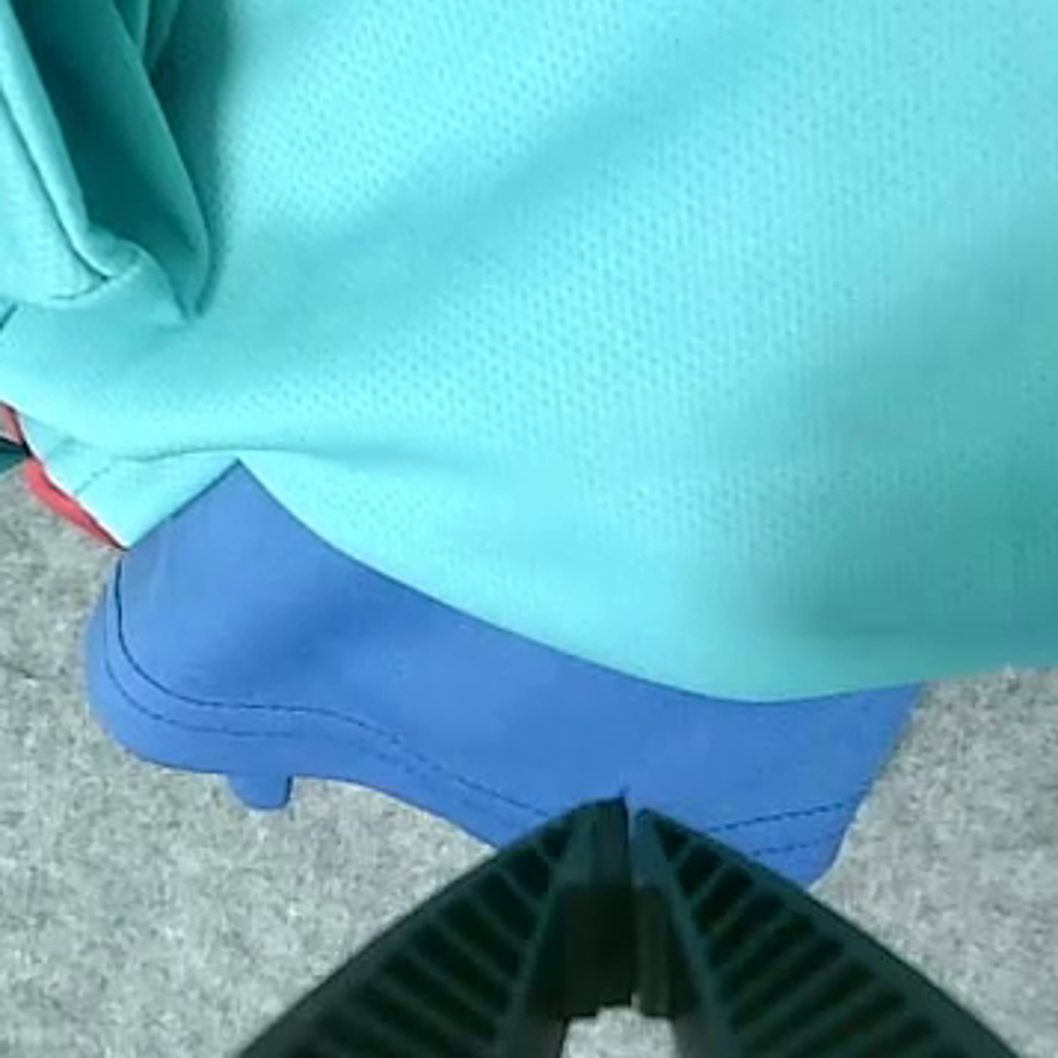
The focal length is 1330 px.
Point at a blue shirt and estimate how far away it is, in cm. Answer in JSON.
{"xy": [422, 680], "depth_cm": 19.3}
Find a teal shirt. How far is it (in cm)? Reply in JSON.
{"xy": [745, 280], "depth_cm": 14.0}
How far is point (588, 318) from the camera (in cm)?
14.4
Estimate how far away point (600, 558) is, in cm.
15.6
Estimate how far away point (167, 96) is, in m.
0.17
